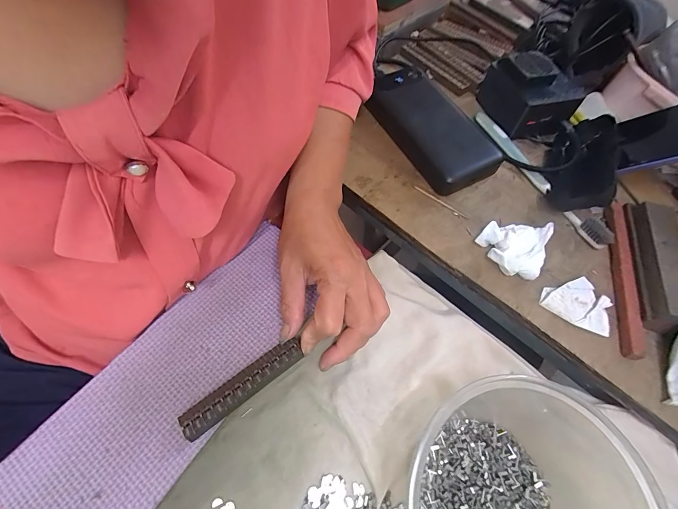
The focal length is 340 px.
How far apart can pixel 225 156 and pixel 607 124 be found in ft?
1.121

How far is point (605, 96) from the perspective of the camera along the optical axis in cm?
38.5

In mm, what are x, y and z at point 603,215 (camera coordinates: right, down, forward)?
(254, -37, 329)

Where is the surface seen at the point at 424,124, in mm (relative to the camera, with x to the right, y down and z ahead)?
(87, -132, 350)

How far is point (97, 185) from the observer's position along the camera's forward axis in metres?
0.184

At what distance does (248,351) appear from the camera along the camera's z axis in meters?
0.276

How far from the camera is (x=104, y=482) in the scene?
228 mm

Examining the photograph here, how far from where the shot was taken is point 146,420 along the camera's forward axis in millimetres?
248

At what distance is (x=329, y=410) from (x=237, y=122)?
0.206 meters

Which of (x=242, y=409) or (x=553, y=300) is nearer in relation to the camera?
(x=242, y=409)

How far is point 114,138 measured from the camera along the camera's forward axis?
0.166m

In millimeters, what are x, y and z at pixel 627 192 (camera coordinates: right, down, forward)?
(298, -64, 354)

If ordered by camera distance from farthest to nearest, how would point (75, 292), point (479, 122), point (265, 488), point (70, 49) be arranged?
point (479, 122), point (75, 292), point (265, 488), point (70, 49)

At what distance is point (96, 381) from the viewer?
0.841ft

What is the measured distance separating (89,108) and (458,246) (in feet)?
0.897

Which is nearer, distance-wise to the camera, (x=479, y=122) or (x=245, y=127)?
(x=245, y=127)

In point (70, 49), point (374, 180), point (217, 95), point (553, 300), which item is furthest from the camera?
point (374, 180)

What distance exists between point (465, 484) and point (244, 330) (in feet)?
0.651

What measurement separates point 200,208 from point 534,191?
31.2 cm

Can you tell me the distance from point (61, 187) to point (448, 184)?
0.285 m

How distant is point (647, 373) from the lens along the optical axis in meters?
0.263

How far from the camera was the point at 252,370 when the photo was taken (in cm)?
25.9
